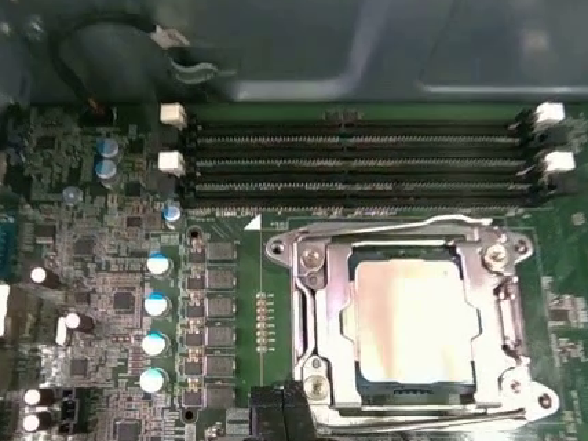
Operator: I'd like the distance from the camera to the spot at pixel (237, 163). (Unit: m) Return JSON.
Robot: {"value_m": 0.219}
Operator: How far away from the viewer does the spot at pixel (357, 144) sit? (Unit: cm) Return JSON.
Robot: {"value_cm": 22.4}
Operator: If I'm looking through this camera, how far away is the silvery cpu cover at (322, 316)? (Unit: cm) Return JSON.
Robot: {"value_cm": 20.1}
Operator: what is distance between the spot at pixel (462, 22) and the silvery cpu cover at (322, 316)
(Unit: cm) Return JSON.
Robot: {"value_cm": 11.2}
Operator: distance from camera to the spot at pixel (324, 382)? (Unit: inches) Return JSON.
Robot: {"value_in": 7.7}
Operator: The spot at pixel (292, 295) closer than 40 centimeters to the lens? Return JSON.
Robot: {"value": true}
